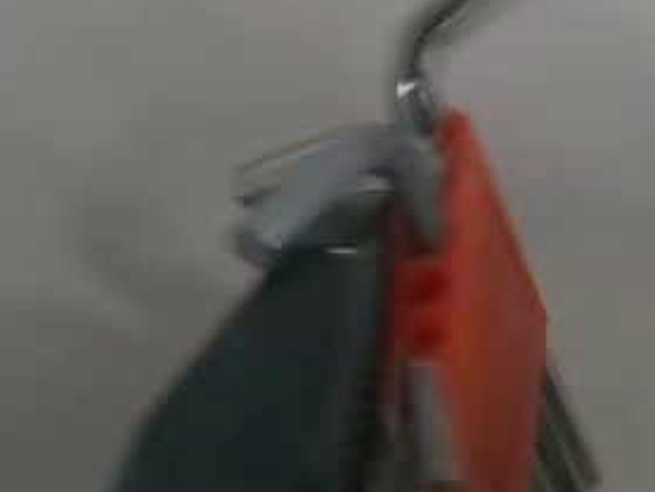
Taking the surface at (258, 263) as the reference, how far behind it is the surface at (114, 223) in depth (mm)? 30 mm.
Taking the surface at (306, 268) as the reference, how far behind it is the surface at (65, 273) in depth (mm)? 26 mm.
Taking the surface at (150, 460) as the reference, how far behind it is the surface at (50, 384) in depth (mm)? 31 mm.
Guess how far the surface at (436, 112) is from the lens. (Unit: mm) 112 mm.
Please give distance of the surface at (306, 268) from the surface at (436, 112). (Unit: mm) 35 mm.
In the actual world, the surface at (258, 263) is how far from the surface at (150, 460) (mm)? 22 mm.
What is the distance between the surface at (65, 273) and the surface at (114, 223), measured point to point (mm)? 9 mm.
